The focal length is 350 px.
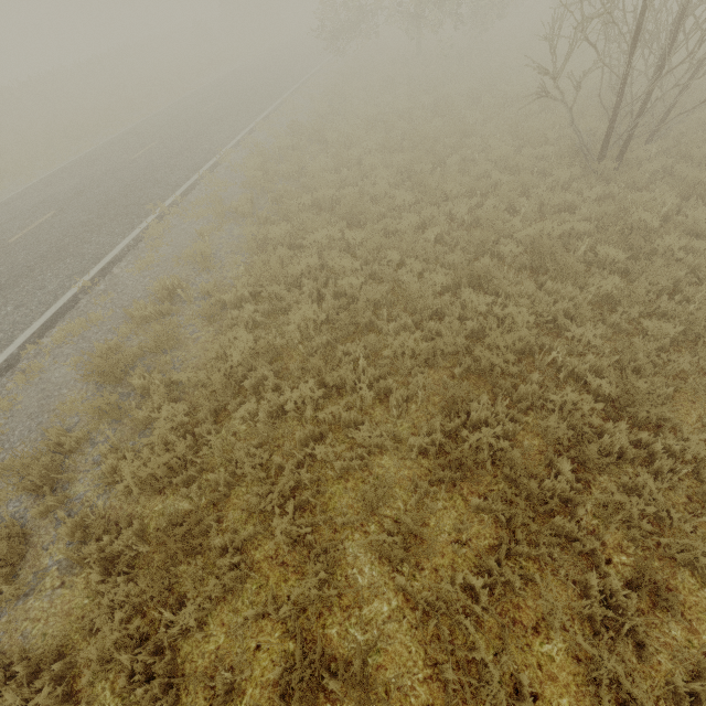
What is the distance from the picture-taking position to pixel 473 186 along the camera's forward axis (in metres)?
8.64

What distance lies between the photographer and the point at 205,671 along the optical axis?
138 inches

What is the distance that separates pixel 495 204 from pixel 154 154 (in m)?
12.8

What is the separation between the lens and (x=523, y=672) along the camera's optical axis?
127 inches

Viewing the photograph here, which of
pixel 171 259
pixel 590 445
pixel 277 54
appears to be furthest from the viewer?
pixel 277 54

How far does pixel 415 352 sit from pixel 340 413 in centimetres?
164

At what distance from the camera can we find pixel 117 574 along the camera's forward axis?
4.06m

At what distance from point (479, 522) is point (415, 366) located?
2.31 meters

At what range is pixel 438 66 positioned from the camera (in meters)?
17.3

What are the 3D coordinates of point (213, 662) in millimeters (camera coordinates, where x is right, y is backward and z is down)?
(-1405, -3555, 3116)

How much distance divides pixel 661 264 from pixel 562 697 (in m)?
6.29

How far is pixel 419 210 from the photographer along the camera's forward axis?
341 inches

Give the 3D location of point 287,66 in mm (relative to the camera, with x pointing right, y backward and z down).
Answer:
(-4186, -22516, -18259)

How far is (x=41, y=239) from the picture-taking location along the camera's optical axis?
9.66 m

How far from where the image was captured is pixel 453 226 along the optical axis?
819cm

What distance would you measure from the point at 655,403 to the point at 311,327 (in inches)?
186

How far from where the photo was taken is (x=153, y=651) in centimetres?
356

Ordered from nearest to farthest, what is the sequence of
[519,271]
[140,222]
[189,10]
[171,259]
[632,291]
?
[632,291] → [519,271] → [171,259] → [140,222] → [189,10]

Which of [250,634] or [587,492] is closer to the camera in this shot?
[250,634]

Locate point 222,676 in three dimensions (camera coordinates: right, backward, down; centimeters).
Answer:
(-118, -318, 292)

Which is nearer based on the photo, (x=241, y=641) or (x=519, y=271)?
(x=241, y=641)

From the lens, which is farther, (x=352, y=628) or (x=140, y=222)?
(x=140, y=222)

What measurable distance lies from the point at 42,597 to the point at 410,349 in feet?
18.3
